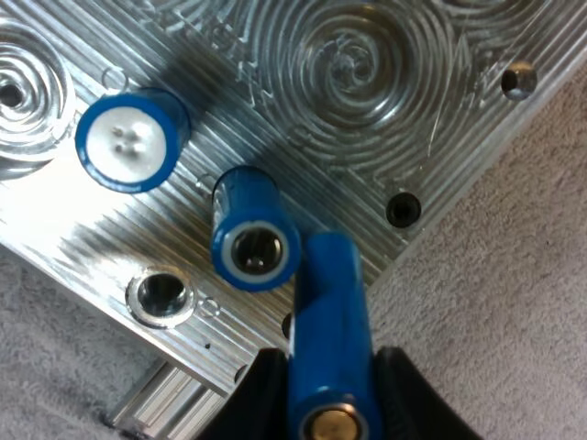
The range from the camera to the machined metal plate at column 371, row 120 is 151 millimeters.
